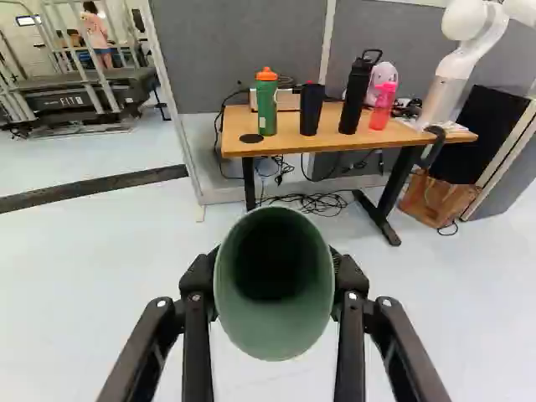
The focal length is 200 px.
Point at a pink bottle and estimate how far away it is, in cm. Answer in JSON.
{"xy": [380, 116], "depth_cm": 82.5}
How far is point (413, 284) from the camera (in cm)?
107.3
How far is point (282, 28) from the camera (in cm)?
99.8
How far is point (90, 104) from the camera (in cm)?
262.7
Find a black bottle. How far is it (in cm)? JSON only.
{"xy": [362, 67], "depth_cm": 66.1}
